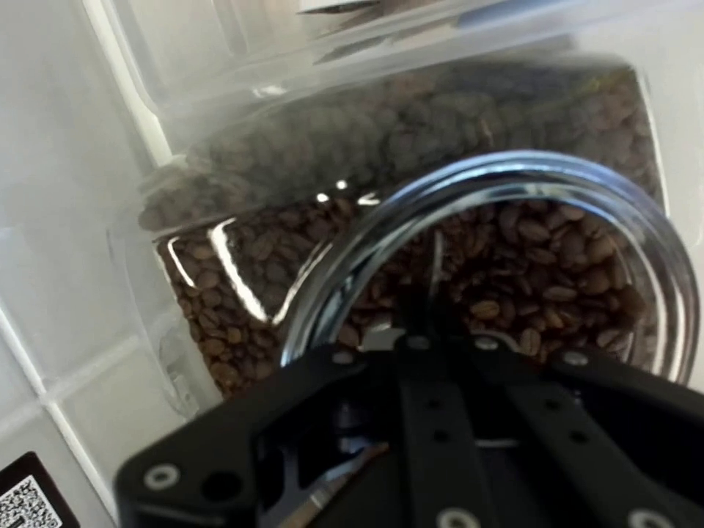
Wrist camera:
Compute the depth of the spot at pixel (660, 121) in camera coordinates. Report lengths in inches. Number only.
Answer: 9.5
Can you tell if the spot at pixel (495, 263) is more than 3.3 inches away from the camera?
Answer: yes
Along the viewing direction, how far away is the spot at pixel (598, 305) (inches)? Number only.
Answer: 7.0
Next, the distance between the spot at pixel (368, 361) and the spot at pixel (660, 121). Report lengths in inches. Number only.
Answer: 7.5
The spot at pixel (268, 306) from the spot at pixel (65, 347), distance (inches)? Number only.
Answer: 6.2
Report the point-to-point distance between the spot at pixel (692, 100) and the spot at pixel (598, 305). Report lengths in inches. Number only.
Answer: 4.5
